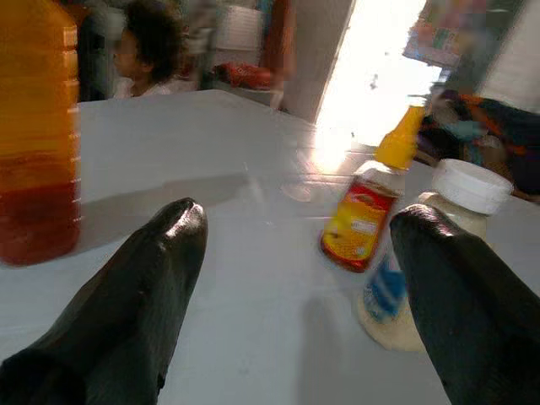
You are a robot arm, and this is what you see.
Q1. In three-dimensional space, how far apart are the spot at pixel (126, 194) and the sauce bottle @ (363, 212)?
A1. 23.1 cm.

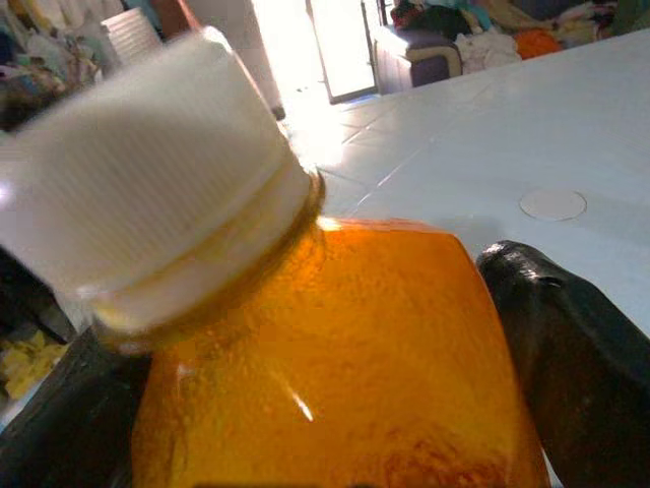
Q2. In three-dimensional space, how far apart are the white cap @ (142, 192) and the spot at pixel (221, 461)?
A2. 4.4 cm.

